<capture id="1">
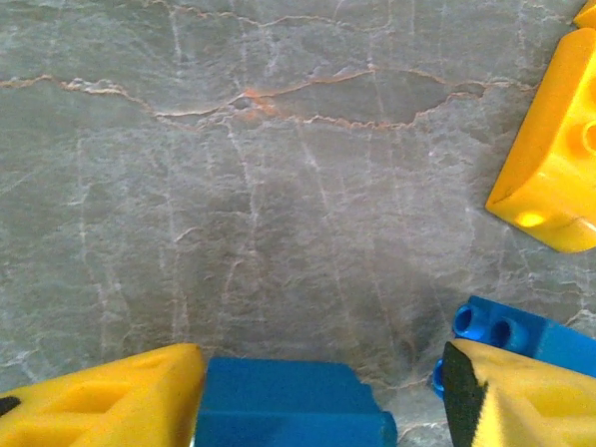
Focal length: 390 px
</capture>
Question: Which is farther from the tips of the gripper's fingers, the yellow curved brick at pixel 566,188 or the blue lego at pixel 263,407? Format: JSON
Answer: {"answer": "yellow curved brick"}

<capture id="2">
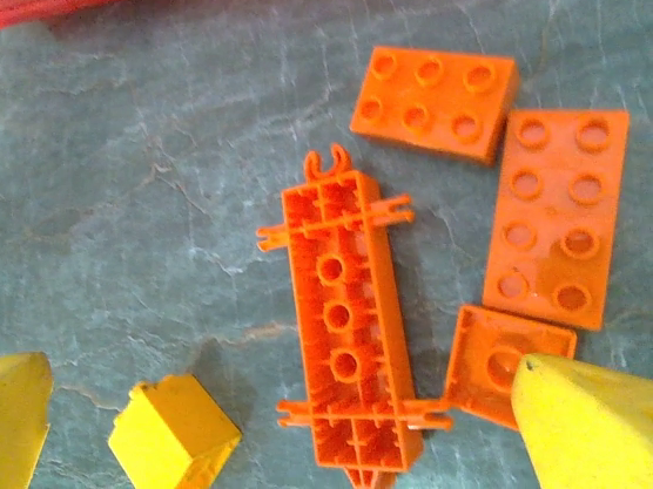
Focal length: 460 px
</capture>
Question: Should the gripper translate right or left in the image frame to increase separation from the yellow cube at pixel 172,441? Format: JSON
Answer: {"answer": "right"}

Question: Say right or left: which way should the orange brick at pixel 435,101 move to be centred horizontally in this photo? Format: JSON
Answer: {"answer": "left"}

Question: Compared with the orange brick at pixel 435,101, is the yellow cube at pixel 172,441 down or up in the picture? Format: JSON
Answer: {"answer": "down"}

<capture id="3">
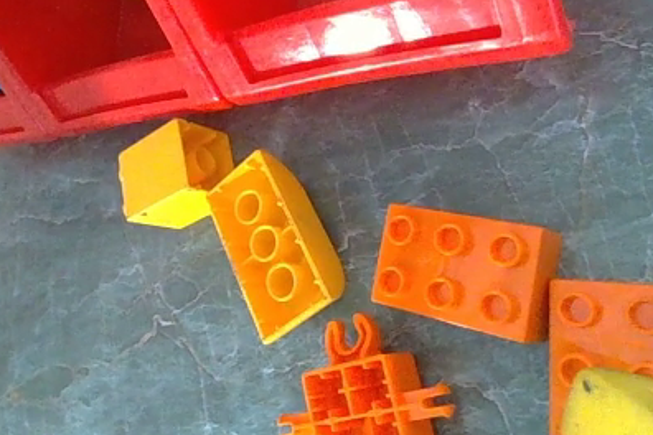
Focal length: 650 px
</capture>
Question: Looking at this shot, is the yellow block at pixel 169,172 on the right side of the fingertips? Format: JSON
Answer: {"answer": false}

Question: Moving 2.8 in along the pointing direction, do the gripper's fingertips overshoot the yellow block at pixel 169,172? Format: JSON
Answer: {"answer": false}

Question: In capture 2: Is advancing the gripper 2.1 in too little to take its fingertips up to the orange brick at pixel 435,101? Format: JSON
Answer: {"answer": true}

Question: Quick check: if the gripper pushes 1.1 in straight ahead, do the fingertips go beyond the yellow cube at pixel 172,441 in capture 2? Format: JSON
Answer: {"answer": false}

